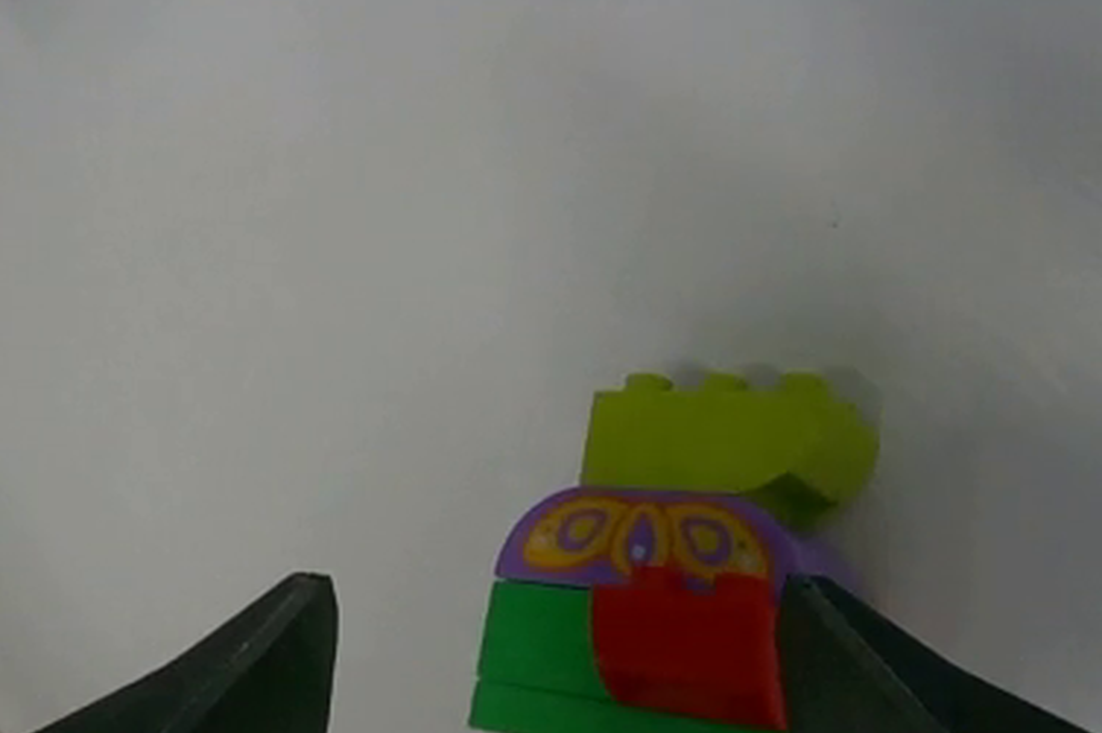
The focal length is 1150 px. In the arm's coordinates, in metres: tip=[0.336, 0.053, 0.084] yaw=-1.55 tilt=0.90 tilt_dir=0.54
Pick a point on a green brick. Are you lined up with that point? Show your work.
Green brick: pixel (536, 643)
Spot straight below the gripper: (739, 530)
Offset right in the image ~ -0.036 m
Offset up in the image ~ -0.023 m
Image right, in the arm's axes = (cos(yaw), sin(yaw)) = (cos(-1.55), sin(-1.55)) = (0.021, -1.000)
Image up, in the arm's axes = (-sin(yaw), cos(yaw)) = (1.000, 0.021)
Move = offset right * image right + offset up * image up = -0.036 * (0.021, -1.000) + (-0.023) * (1.000, 0.021) = (-0.024, 0.036) m
Goal = tip + move = (0.336, 0.053) + (-0.024, 0.036) = (0.312, 0.089) m
Distance to move = sqrt((-0.024)**2 + 0.036**2) = 0.043 m
Lined up (within 0.02 m)? 0.043 >= 0.02, so no
